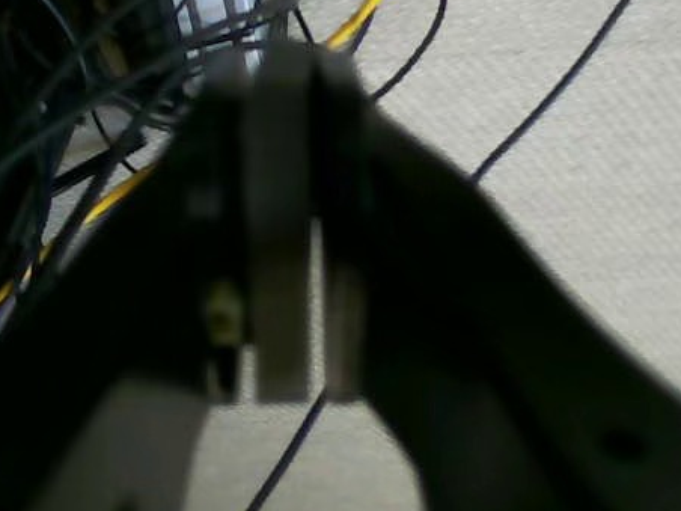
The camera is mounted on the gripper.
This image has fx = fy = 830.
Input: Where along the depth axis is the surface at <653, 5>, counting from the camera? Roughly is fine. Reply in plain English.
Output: The surface at <653, 5> appears at a camera distance of 67 centimeters.
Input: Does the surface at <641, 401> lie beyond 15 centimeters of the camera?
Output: No.
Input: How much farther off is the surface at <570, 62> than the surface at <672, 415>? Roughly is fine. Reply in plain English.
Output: Behind the surface at <672, 415>, at a greater camera distance, sits the surface at <570, 62>, by 65 centimeters.
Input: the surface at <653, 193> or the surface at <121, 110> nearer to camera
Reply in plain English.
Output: Between the surface at <653, 193> and the surface at <121, 110>, the lens is nearest to the surface at <121, 110>.
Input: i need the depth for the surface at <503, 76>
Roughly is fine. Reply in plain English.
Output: The surface at <503, 76> has a depth from the camera of 72 centimeters.
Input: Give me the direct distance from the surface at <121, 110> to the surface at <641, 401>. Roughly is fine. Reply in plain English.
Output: Going straight from the surface at <121, 110> to the surface at <641, 401> covers 66 centimeters.
